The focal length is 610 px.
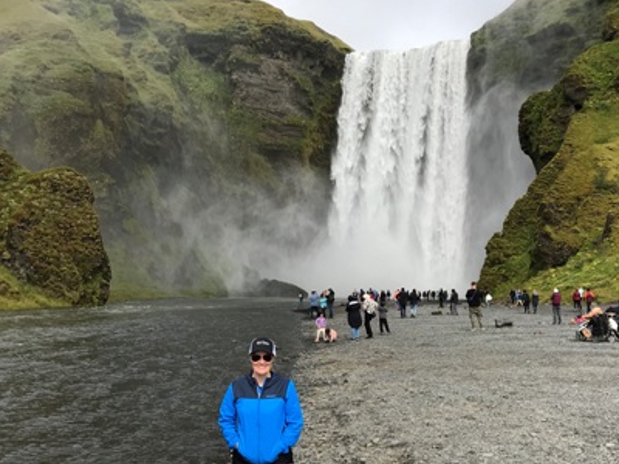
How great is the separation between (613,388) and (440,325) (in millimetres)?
24330

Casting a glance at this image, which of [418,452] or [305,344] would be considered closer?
[418,452]

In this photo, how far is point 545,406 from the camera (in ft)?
45.2

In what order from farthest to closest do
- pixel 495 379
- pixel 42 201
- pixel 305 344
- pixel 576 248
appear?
pixel 42 201, pixel 576 248, pixel 305 344, pixel 495 379

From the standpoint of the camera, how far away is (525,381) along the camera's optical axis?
17055mm

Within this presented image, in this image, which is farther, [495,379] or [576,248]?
[576,248]

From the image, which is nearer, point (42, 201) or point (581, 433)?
point (581, 433)

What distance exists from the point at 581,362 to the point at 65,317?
137 ft

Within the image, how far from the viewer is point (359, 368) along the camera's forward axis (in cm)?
2174

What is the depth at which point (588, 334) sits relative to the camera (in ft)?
86.0

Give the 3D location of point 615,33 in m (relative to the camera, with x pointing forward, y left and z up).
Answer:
(75.24, -36.82, 23.84)

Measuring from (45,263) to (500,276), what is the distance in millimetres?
49390

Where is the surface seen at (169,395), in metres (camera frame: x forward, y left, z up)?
(17.79, 4.11, -4.80)

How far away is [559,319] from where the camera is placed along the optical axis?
37399 millimetres

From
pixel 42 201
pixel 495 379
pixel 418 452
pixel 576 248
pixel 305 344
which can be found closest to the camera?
pixel 418 452

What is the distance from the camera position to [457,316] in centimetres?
4979

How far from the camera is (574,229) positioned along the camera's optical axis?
55765 millimetres

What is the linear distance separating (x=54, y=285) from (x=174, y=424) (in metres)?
59.7

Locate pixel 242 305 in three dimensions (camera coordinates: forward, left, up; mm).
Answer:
(74962, 8250, -9084)

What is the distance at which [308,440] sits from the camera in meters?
12.8

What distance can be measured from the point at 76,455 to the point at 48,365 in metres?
12.7

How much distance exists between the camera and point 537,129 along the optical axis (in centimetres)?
7241

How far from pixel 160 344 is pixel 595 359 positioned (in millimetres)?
19993
